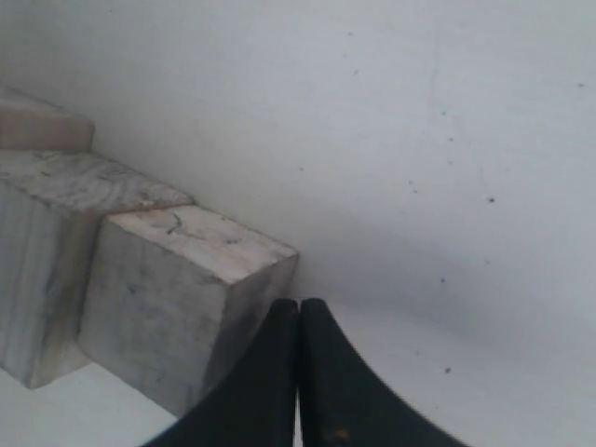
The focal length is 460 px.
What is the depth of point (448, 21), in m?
0.112
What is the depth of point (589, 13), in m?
0.100
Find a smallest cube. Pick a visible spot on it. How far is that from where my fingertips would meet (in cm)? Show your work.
Where the fingertips would meet: at (294, 327), depth ≈ 12.0 cm
Smallest cube: at (184, 283), depth ≈ 10.5 cm
Forward = object depth - fingertip depth = 10.5 - 12.0 = -1.5 cm
Right of the fingertips ≈ -2.5 cm
Down from the fingertips ≈ -1.4 cm
Distance = √(forward² + right² + down²) = √((-1.5)² + (-2.5)² + (-1.4)²) = 3.2 cm
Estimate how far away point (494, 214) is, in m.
0.111
